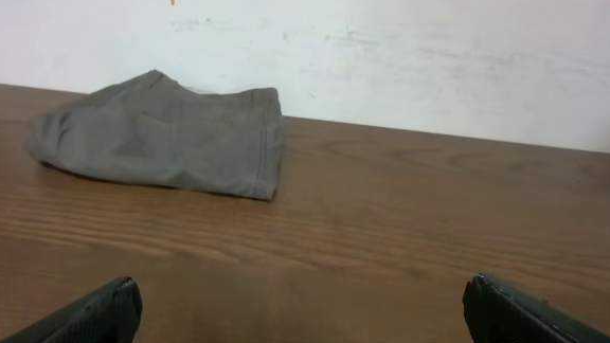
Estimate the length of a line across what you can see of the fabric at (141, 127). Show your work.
True size ≈ 28.7 cm
Edges: (41, 115), (283, 144)
Size in the image = √((283 − 41)² + (144 − 115)²) = 244 px
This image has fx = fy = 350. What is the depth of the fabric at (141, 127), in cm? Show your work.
Depth = focal length × true size / size in the image = 350 × 28.7 / 244 = 41.2 cm
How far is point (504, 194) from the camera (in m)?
0.48
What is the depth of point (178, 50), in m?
0.55
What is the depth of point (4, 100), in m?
0.53
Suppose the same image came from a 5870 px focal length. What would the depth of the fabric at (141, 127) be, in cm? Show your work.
Depth = focal length × true size / size in the image = 5870 × 28.7 / 244 = 690.4 cm
